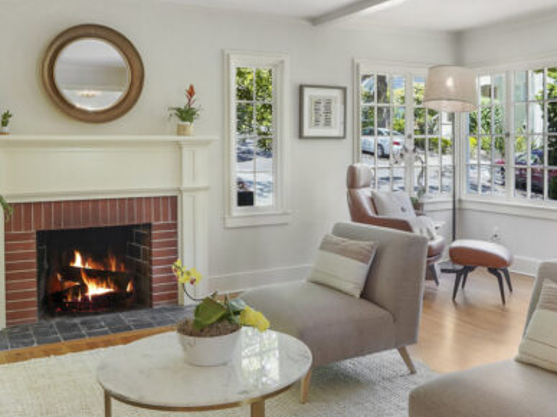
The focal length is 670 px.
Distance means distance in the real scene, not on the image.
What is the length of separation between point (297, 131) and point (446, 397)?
3.94m

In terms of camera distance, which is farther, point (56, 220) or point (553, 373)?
point (56, 220)

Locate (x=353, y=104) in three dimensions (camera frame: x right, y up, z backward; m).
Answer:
(0.72, 1.00, -6.17)

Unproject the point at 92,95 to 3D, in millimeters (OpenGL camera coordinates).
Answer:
(-1364, 859, -5021)

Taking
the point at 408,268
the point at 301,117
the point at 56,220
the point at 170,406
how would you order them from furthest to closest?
the point at 301,117
the point at 56,220
the point at 408,268
the point at 170,406

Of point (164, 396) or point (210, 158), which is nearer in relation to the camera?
point (164, 396)

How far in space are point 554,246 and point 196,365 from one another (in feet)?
13.9

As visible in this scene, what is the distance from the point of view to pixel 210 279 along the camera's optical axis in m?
5.60

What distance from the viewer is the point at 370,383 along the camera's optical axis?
11.1 ft

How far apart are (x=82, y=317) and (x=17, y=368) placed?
1.15 meters

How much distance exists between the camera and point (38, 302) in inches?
194

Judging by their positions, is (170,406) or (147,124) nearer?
(170,406)

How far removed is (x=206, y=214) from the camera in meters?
5.40

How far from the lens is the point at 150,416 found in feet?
10.2

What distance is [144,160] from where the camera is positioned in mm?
5160

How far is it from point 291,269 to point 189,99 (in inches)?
69.9

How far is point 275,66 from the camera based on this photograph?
581 cm

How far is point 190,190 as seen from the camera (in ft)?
17.4

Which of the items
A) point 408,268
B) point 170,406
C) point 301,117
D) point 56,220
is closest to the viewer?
point 170,406

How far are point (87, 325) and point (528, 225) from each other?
3.82 m

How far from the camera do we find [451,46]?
21.9 ft

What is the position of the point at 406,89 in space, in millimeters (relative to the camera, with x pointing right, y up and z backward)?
(1297, 1200, -6492)

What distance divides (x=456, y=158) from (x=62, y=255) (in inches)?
152
